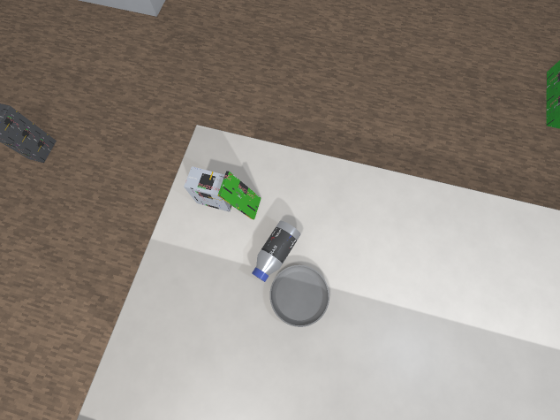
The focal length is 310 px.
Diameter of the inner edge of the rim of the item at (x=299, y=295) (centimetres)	10.5 centimetres
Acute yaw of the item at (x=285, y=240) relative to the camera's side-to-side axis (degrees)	58 deg
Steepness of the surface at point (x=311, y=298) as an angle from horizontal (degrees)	0 deg
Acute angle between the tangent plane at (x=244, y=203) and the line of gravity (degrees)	27 deg
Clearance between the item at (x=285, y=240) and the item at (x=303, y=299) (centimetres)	0.5 centimetres
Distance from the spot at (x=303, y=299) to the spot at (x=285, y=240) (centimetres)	11.7 centimetres
